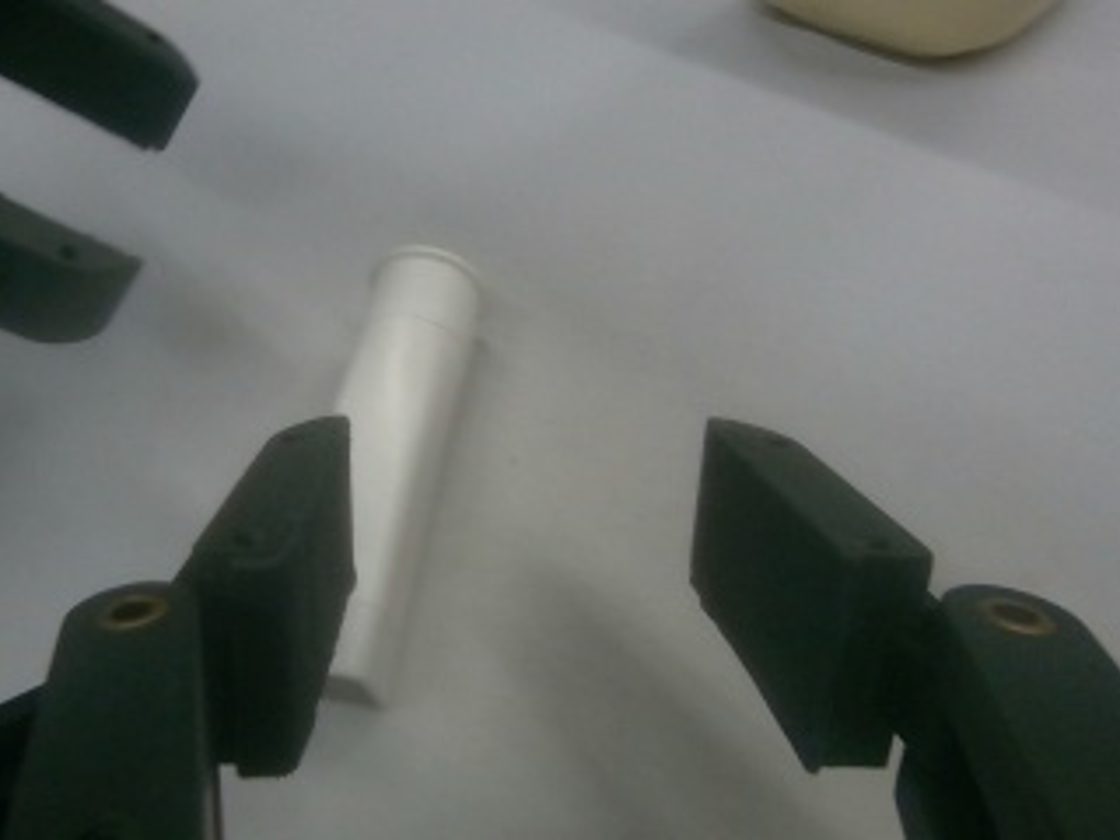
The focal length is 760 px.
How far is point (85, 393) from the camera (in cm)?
18.5
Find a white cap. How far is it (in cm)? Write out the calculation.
Pixel: (432, 288)
Endpoints: (372, 275), (478, 300)
Apparent span = √((478 − 372)² + (300 − 275)²) = 109 px
Physical span ≈ 2.3 cm
Distance = focal length × physical span / apparent span = 760 × 2.3 / 109 = 16.0 cm
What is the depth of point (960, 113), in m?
0.20
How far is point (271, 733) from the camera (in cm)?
7.2
